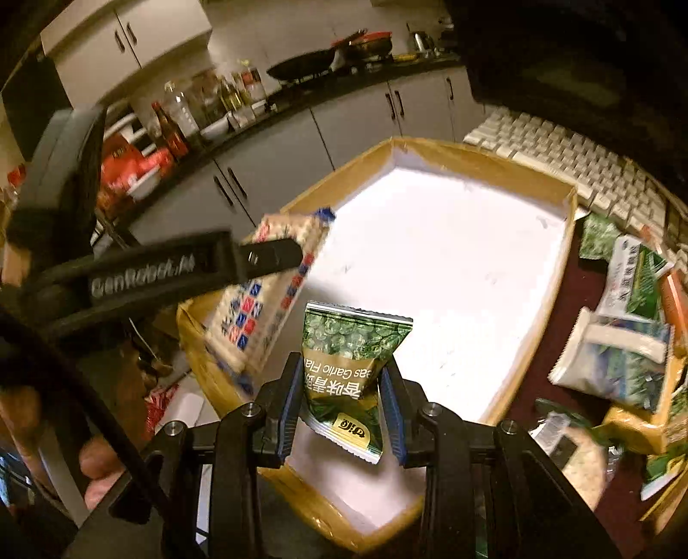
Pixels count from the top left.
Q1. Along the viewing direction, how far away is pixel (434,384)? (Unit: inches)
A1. 5.5 in

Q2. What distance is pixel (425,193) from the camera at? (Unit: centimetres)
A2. 25.1 cm

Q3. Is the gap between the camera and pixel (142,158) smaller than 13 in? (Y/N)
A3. N

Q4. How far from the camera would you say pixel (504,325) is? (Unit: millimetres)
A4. 145 mm

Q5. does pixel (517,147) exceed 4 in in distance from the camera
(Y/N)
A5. Y

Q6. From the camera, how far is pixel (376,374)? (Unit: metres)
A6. 0.103 m

